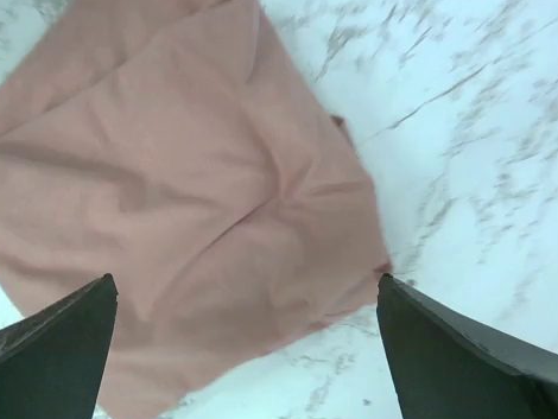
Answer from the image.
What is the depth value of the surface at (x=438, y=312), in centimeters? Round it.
11 cm.
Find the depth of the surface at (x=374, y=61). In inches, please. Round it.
13 in.
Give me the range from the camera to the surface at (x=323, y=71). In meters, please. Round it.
0.33 m.
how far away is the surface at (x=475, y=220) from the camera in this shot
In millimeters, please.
366 mm.
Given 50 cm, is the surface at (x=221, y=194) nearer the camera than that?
Yes.
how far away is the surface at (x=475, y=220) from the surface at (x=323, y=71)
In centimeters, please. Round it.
16 cm.
